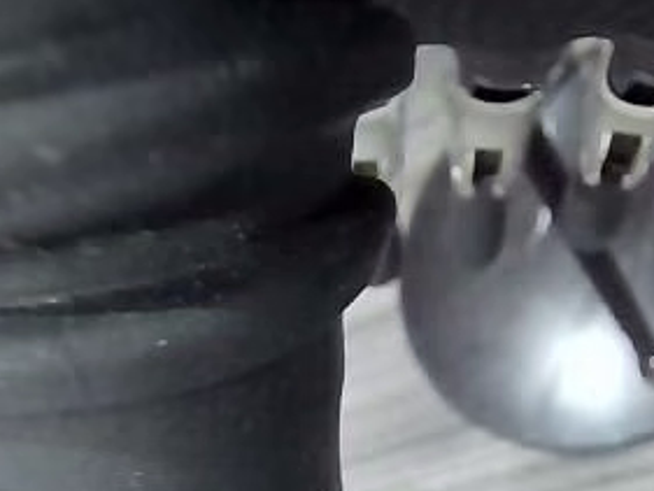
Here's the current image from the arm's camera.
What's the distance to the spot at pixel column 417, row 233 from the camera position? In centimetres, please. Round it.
69
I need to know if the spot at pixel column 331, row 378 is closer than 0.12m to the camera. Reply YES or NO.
YES.
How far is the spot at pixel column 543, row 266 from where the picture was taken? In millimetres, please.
600
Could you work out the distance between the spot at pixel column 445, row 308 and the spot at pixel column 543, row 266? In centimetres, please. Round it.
10
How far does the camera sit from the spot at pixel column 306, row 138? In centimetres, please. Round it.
6
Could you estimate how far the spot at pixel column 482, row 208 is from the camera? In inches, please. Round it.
7
